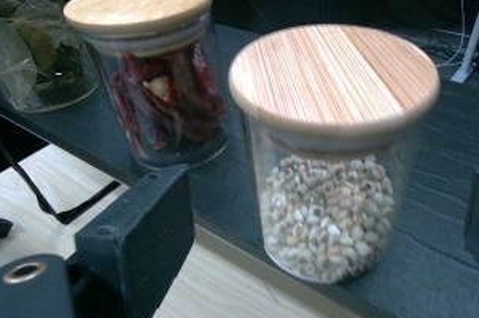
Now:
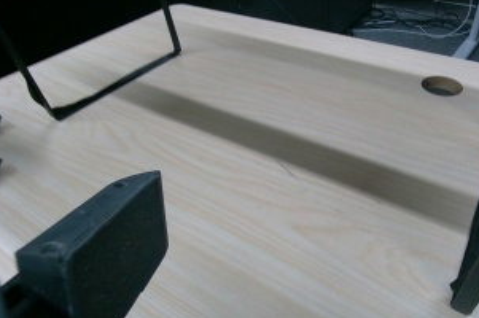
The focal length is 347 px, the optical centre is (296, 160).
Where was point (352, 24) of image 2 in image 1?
hidden
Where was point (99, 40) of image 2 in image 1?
hidden
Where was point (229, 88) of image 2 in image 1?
hidden
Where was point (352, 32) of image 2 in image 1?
hidden
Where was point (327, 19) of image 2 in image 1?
hidden
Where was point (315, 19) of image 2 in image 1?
hidden
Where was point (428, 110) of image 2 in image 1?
hidden
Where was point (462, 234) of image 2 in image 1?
out of view
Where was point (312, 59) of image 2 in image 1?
hidden
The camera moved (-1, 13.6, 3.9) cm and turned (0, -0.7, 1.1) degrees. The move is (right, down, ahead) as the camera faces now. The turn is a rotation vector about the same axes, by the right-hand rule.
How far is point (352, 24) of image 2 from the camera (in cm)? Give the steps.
In image 1: hidden, so can't triangulate
Depth by eye ≈ 203.7 cm
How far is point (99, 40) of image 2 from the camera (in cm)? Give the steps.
In image 1: hidden, so can't triangulate
Depth by eye ≈ 57.5 cm
